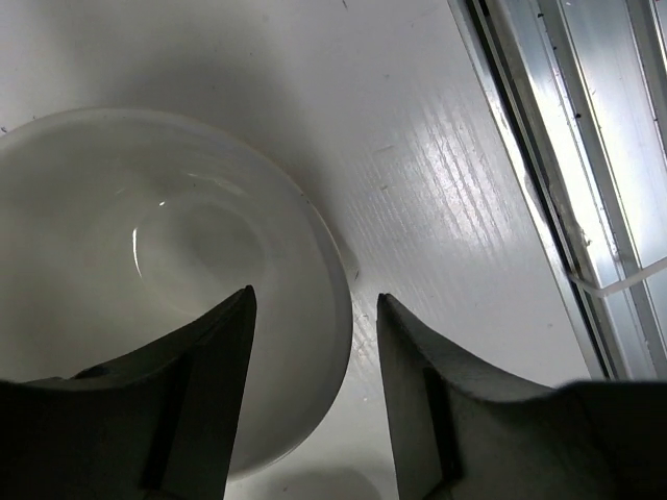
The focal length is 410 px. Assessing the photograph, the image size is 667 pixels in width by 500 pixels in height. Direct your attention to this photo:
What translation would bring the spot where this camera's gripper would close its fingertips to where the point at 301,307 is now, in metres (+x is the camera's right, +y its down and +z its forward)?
(-0.006, 0.003, 0.005)

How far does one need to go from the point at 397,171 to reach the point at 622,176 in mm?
92

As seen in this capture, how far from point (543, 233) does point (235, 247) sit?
130mm

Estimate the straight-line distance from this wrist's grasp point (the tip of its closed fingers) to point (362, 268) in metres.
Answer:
0.03

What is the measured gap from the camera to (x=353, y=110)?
15.5cm

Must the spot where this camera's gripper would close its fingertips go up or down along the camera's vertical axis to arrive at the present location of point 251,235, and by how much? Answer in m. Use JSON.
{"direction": "up", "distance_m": 0.025}

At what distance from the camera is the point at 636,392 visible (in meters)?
0.03

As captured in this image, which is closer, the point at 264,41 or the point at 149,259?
the point at 264,41

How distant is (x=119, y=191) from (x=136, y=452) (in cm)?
10.7

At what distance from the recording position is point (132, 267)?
172mm

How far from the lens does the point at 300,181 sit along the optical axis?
0.537 feet

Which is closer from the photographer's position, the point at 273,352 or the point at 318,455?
the point at 273,352

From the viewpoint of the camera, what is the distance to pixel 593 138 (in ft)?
0.52

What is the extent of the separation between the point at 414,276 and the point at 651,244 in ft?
0.33

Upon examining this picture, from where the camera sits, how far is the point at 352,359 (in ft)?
0.62

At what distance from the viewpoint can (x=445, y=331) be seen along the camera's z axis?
18.5cm

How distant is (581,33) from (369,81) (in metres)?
0.08

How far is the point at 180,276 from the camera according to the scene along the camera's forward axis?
0.575 ft

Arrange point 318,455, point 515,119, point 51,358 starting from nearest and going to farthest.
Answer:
point 51,358 < point 515,119 < point 318,455

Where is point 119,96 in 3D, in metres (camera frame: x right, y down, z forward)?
(-0.080, -0.059, 0.153)

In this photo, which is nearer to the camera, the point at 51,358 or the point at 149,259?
the point at 51,358

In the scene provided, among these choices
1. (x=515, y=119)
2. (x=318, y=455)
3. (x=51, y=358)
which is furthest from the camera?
(x=318, y=455)

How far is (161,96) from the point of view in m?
0.15

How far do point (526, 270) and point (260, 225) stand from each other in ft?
0.38

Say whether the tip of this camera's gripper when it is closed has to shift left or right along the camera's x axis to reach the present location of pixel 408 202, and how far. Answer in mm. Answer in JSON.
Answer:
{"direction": "right", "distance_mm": 37}

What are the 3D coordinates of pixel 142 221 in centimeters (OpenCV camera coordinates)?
(-7.7, -1.3, 16.4)

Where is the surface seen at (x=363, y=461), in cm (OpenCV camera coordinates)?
(1.6, 10.7, 20.7)
